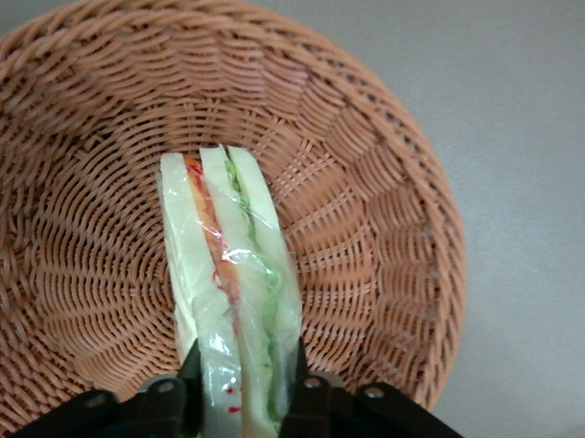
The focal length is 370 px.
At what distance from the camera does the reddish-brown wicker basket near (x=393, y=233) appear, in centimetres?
Approx. 20.6 cm.
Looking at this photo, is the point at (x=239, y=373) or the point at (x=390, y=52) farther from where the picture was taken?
The point at (x=390, y=52).
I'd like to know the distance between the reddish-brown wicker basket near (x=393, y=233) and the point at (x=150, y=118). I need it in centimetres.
Approx. 15.2 cm.
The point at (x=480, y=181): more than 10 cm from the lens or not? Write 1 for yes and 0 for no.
1
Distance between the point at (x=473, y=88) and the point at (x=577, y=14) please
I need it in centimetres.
Approx. 6.5 cm.
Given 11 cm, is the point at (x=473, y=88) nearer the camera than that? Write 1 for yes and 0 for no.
0
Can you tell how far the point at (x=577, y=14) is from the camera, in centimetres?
Approx. 20.5 cm.
